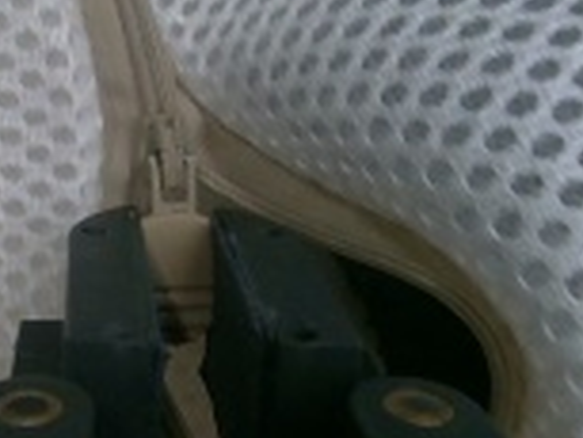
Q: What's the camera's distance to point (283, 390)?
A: 7.0 cm.
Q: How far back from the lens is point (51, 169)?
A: 9.5 cm.
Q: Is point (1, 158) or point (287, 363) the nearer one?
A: Point (287, 363).
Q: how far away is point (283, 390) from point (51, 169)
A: 4.2 cm.
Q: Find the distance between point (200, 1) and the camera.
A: 10.4 cm.
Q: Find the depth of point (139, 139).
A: 9.9 cm.
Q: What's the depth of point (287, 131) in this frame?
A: 10.0 cm.
